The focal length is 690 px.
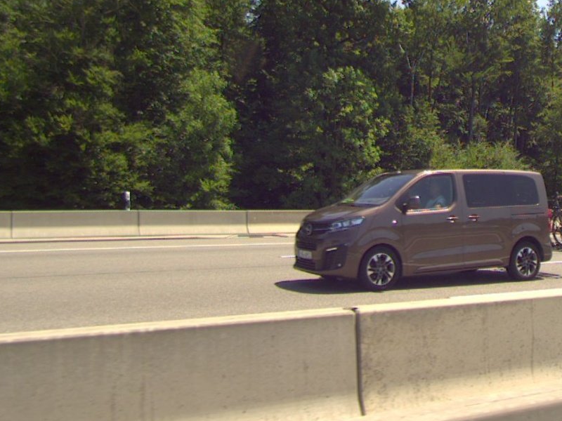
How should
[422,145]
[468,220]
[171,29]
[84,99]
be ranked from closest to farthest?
[468,220]
[84,99]
[171,29]
[422,145]

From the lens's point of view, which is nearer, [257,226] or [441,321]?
[441,321]

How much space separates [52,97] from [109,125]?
316 cm

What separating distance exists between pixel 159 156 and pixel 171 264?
28.9 m

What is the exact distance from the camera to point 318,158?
4514 centimetres

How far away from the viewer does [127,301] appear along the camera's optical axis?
9.41m

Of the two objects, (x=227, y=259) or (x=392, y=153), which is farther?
(x=392, y=153)

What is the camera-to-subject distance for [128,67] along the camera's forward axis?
1717 inches

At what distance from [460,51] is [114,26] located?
133ft

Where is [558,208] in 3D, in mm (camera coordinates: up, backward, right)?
(27, -11877, 4993)

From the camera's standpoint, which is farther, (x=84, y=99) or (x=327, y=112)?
(x=327, y=112)

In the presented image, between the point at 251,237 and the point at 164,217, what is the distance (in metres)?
4.01

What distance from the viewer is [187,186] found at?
43.0 m

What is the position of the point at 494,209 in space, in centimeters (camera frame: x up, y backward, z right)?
(0, -1128, 359)

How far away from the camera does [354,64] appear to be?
51694 millimetres

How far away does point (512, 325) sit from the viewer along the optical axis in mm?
4257

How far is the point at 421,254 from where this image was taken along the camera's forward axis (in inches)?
445

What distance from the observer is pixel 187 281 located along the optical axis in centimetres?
1137

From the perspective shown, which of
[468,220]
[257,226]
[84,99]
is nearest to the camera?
[468,220]

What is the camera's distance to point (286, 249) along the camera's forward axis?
16595mm

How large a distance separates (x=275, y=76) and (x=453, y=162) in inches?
587

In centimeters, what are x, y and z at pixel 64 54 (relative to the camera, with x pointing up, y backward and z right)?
(800, -3879, -1129)

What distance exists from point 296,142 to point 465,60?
3389cm
